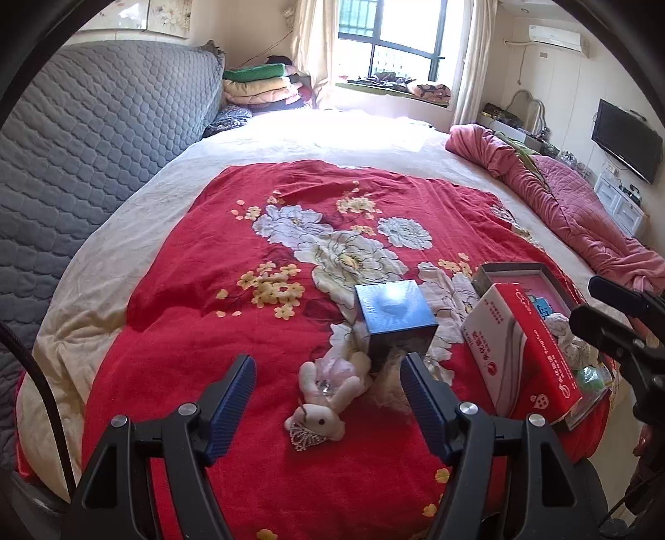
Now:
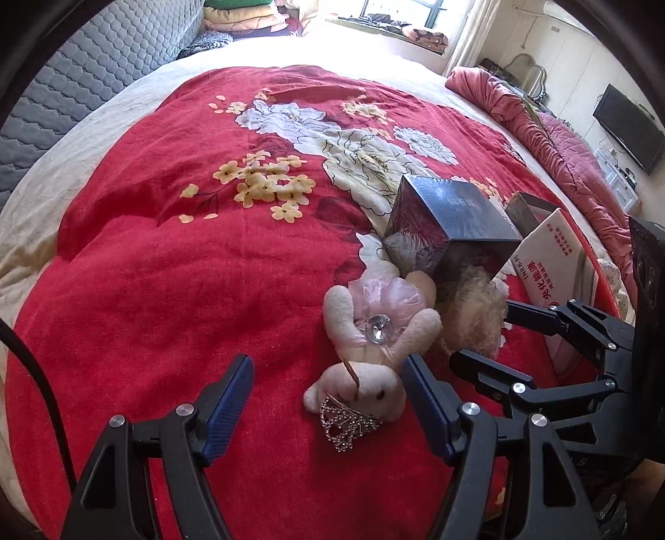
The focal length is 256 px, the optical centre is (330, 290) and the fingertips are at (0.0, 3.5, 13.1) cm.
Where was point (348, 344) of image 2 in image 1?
[310, 395]
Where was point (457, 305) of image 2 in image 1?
[384, 373]
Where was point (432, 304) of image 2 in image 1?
[364, 373]
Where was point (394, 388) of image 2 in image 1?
[332, 420]
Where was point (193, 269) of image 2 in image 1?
[226, 349]
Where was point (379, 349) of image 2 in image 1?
[325, 398]
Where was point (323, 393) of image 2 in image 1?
[293, 420]
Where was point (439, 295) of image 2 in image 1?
[373, 366]
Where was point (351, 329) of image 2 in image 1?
[312, 386]
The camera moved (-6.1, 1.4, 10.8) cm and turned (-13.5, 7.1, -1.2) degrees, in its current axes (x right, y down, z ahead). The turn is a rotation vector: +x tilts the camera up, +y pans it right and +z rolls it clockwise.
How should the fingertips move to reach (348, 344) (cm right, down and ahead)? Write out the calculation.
Same point in image 1: (310, 395)
Lens distortion: small
Without the rotation = (310, 395) rotated by (13.5, -7.1, 1.2) degrees = (278, 330)
Disparity in x = 278 - 348 = -70 px
Pixels from centre = 278 - 330 = -52 px
Depth = (focal length · move right - pixels from centre · move ahead) / disparity = (256 · (-6.1) - (-52) · 10.8) / (-70) = (-1561.6 - (-561.6)) / (-70) = -1000 / (-70) = 14.3 cm
Right of the camera = (x - centre x) · depth / focal length = (348 - 330) · 14.3 / 256 = 1.0 cm
Down from the camera = (y - centre y) · depth / focal length = (344 - 290) · 14.3 / 256 = 3.0 cm
Offset = (right, down, depth) - fingertips = (1.0, 3.0, 14.3) - (0.0, 3.5, 13.1) = (1.0, -0.5, 1.2) cm
Between the fingers? maybe
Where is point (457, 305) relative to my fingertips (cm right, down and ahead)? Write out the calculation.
Same point in image 1: (384, 373)
Lens distortion: too large to triangulate
Depth by eye ≈ 15.0 cm
Right of the camera ≈ 8.2 cm
Down from the camera ≈ 1.0 cm
Offset = (right, down, depth) - fingertips = (8.2, 1.0, 15.0) - (0.0, 3.5, 13.1) = (8.2, -2.5, 1.9) cm
Between the fingers? no
